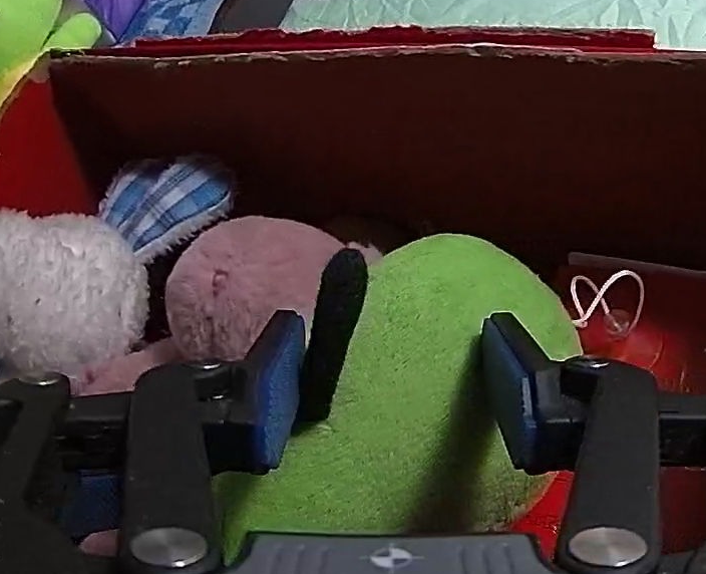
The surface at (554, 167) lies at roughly 22.1 centimeters from the camera.
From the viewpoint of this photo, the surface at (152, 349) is 24.3 centimeters away.
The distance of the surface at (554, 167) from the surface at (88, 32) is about 36.3 centimeters.
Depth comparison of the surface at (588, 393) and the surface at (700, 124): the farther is the surface at (700, 124).
